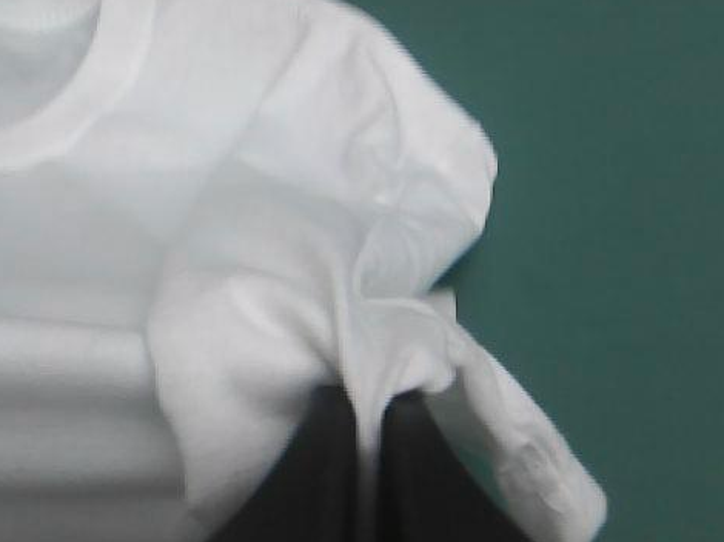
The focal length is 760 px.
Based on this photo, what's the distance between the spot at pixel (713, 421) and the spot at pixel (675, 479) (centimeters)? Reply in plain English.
A straight line from the spot at pixel (713, 421) to the spot at pixel (675, 479) would be 2.8 centimeters long.
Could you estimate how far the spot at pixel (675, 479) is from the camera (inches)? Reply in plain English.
The range from the camera to the spot at pixel (675, 479) is 12.1 inches.
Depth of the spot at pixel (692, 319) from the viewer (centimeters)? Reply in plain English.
From where the picture was taken, the spot at pixel (692, 319) is about 31.7 centimeters away.
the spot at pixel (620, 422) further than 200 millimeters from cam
Yes.
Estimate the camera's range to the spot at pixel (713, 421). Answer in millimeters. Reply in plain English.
The range from the camera to the spot at pixel (713, 421) is 310 millimeters.
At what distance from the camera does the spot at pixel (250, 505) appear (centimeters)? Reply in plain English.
Seen from the camera, the spot at pixel (250, 505) lies at a depth of 8.5 centimeters.
